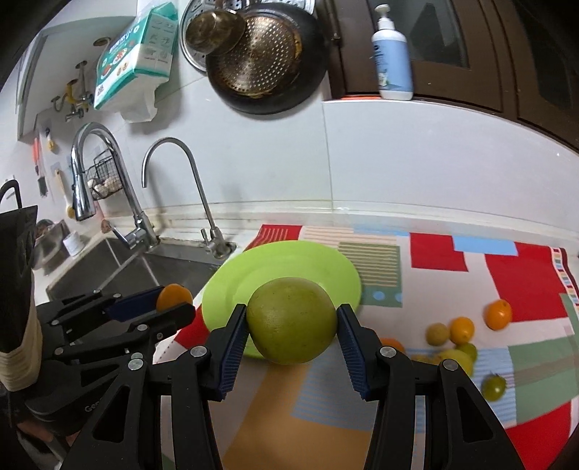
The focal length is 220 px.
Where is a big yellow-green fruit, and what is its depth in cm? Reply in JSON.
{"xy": [292, 320], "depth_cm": 9.5}
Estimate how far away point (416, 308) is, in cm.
25.1
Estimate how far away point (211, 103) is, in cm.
36.1
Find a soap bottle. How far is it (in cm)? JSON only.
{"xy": [391, 89], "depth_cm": 26.6}
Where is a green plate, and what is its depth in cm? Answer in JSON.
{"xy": [232, 286], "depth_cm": 32.6}
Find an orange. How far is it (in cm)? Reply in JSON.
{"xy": [461, 328], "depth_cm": 18.2}
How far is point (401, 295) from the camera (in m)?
0.27
